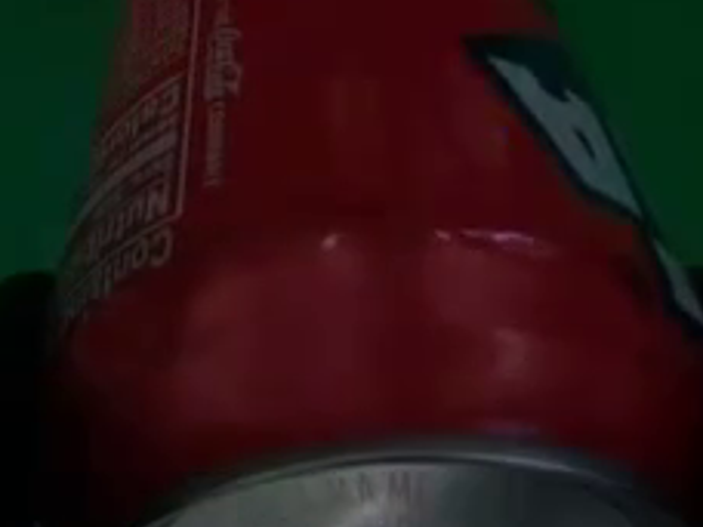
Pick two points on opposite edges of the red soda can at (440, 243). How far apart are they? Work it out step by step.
Actual span ≈ 5.2 cm
Edge pixels: (69, 243), (661, 243)
Apparent span = 661 - 69 = 592 px
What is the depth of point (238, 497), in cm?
7.4
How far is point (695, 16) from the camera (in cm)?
31.2
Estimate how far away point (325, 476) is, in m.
0.072
